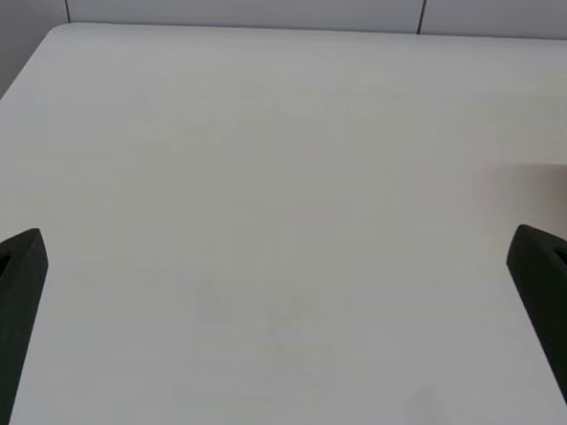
camera to the point at (486,16) distance pls
Answer:
71.0 centimetres
How far is the point at (345,232) from where the picture was taken?
Answer:
44.7 centimetres
Need the closer of the point at (245,402) and the point at (399,290) to the camera.
Answer:
the point at (245,402)
Compute the depth of the point at (228,87) in camera coordinates.
Answer:
60.0 centimetres
How do the point at (545,290) and the point at (399,198) compare, which is closer to the camera?
Answer:
the point at (545,290)
